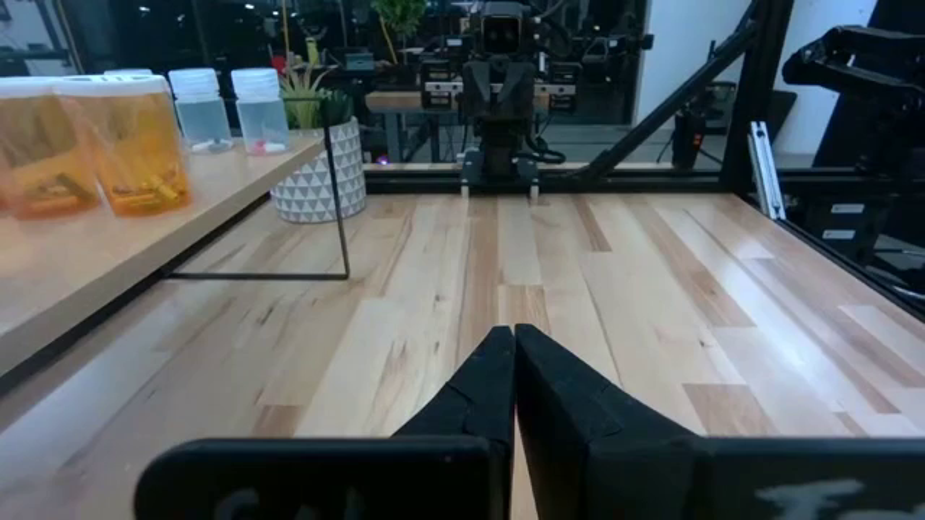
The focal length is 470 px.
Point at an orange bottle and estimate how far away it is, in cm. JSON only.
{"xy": [117, 106], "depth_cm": 21.8}
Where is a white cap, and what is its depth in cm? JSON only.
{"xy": [255, 81], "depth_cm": 35.0}
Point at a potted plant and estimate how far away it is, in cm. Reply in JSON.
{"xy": [304, 195], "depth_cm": 62.0}
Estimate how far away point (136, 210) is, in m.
0.244
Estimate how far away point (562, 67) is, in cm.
52.7
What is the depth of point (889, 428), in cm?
29.5
